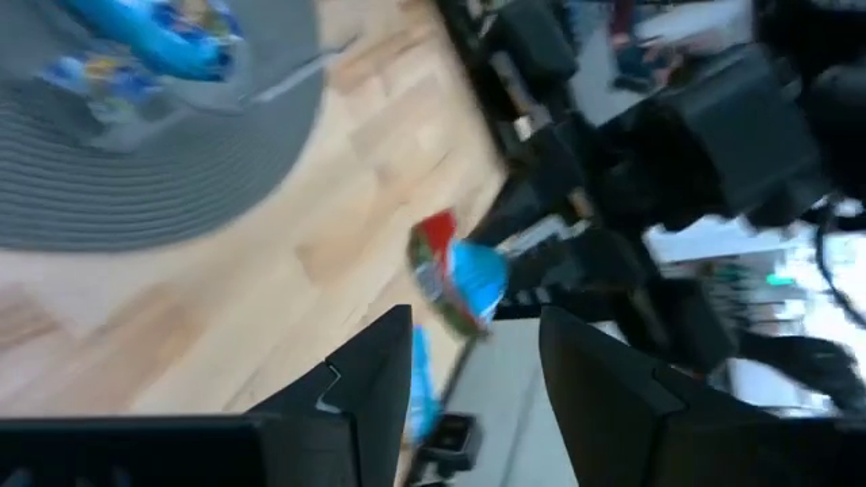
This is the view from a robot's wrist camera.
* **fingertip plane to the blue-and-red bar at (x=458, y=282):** 5 centimeters.
